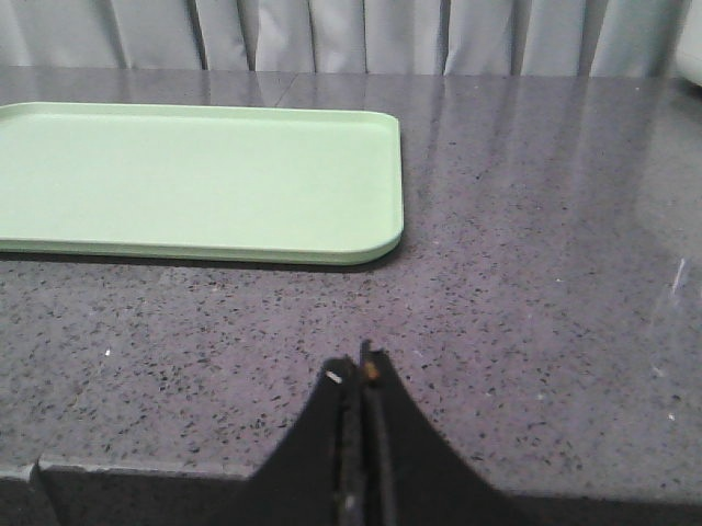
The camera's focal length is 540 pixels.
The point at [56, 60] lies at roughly 75.0 cm from the camera.
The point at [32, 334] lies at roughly 24.4 cm from the camera.
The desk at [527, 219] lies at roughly 34.4 cm from the camera.
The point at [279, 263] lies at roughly 29.6 cm from the camera.
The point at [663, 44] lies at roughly 68.8 cm from the camera.
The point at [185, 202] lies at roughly 35.7 cm from the camera.
